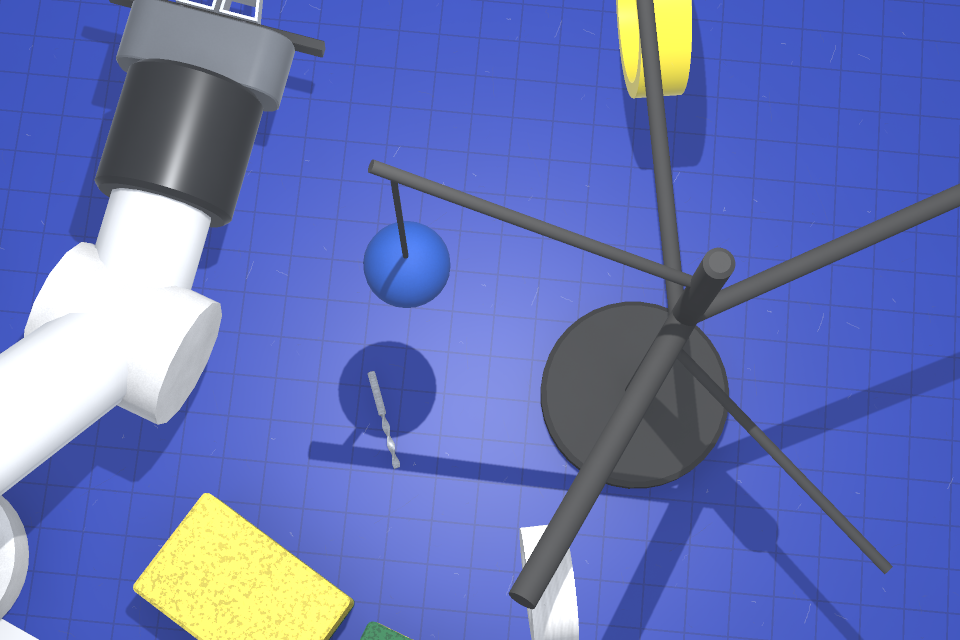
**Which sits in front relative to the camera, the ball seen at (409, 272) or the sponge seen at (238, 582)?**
The ball.

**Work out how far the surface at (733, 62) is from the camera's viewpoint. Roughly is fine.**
923 mm.

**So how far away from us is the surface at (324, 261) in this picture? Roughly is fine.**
895 mm.

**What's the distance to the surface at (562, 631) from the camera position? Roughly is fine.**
640 mm.

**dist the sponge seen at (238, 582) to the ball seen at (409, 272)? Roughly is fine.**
236 mm.

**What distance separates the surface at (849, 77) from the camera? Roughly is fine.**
922 mm.

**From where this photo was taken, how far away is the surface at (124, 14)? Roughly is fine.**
927 mm.

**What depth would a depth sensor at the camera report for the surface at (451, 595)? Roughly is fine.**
854 mm.

